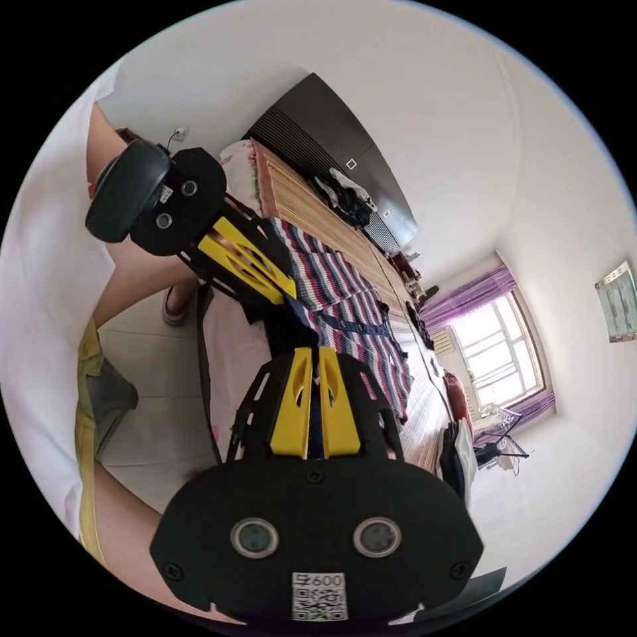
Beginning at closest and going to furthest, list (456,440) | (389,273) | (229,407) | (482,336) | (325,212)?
(229,407) → (456,440) → (325,212) → (389,273) → (482,336)

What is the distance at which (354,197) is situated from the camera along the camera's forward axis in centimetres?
111.2

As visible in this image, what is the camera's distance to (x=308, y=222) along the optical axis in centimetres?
69.7

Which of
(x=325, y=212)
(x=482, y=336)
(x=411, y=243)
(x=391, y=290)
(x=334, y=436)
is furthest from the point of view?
(x=482, y=336)

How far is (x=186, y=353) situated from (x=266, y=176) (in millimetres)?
914

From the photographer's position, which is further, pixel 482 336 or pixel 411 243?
pixel 482 336

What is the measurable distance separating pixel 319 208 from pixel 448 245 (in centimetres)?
323.4

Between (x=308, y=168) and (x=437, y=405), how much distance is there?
1.978m

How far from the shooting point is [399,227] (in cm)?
218.8

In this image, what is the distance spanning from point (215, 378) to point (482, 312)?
5.721 meters

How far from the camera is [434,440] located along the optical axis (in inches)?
25.60

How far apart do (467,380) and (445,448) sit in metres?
4.772

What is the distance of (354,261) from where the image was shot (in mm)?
921

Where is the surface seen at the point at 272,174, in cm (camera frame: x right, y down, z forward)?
(-19.5, -69.2, 66.8)

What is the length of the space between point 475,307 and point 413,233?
306.3 cm

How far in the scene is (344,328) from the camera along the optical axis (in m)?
0.514

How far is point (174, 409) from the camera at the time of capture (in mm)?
666

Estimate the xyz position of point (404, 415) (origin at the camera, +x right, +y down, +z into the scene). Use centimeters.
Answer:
(29.3, 29.1, 53.4)

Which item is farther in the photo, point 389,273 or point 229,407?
point 389,273

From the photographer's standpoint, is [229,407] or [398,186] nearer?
[229,407]

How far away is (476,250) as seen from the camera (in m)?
3.159

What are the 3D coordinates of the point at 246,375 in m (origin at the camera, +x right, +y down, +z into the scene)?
(-0.122, 0.085, 0.313)

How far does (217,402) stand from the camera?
0.317 metres
